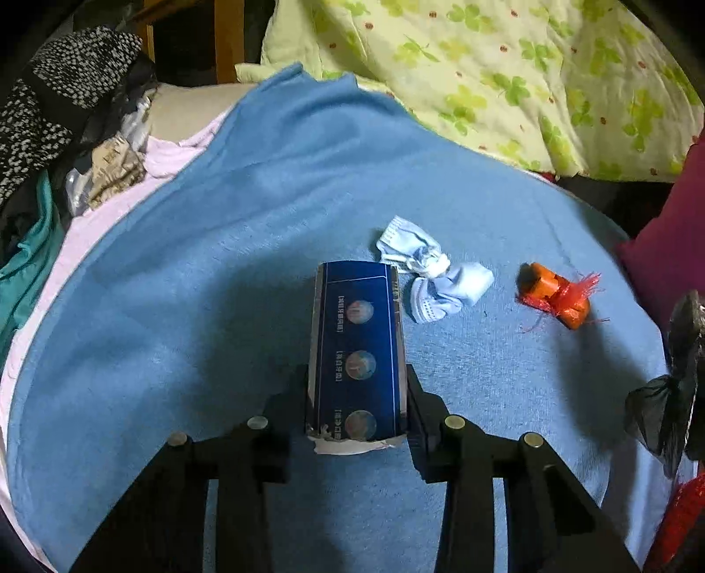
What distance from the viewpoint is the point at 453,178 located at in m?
0.308

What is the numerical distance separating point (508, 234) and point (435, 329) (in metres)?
0.162

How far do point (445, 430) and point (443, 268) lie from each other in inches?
4.57

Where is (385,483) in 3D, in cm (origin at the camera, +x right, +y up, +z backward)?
(1.8, -9.5, -12.0)

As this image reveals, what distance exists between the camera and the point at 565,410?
0.139m

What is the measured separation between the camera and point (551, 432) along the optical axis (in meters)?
0.130

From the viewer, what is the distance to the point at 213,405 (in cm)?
13.4

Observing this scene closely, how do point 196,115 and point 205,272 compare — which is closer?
point 205,272

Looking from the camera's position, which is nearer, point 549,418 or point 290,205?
point 549,418

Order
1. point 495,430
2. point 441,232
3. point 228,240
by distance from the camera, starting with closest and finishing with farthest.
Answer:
1. point 495,430
2. point 228,240
3. point 441,232

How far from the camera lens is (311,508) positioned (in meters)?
0.109

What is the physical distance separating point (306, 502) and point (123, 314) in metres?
0.185

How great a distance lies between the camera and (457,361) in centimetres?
16.2

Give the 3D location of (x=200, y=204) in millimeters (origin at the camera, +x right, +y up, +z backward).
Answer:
(-160, 104, -240)

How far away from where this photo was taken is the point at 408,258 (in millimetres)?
177

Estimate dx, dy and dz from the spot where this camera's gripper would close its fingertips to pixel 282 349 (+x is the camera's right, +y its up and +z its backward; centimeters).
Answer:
(-4.2, 0.7, -2.9)

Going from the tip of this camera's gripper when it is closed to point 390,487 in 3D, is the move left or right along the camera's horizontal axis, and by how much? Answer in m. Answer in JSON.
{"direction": "right", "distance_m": 0.020}

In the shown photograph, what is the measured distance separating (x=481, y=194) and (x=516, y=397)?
252 mm

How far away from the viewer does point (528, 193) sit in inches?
13.13

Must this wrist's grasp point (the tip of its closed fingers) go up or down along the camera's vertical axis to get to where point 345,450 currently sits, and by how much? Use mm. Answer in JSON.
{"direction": "down", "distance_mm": 21}

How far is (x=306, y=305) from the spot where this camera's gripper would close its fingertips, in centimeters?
6.5

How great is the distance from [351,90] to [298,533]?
48.0cm

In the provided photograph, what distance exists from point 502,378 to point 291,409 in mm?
139

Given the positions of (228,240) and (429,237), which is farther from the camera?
(228,240)

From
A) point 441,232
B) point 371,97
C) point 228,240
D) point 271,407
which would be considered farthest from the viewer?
point 371,97

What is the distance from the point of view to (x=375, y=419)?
0.296 ft

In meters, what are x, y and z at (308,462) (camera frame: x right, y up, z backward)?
(-0.023, -0.084, -0.125)
